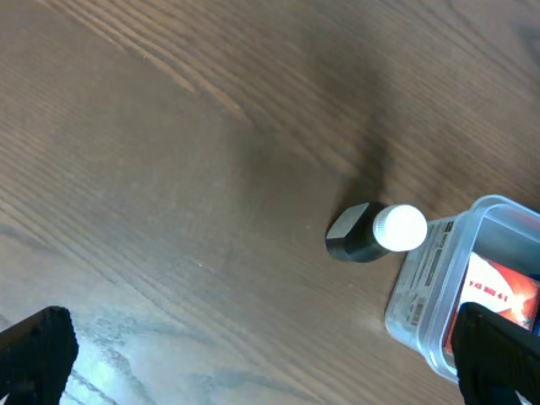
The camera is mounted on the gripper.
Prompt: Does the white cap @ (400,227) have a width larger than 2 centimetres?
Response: yes

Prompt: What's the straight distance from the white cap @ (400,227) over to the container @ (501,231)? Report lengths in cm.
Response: 12.2 centimetres

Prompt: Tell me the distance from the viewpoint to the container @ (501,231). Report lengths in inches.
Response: 12.5 inches

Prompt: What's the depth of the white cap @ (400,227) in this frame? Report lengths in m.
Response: 0.257 metres

